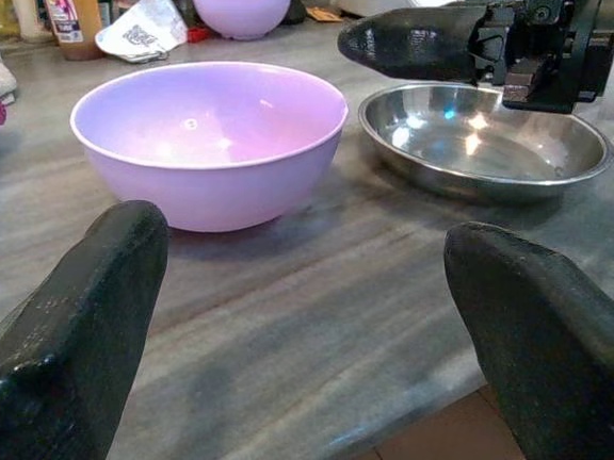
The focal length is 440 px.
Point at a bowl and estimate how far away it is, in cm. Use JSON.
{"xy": [222, 143], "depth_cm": 28.7}
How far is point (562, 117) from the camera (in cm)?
29.0
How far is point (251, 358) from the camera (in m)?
0.169
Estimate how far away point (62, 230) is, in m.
0.235
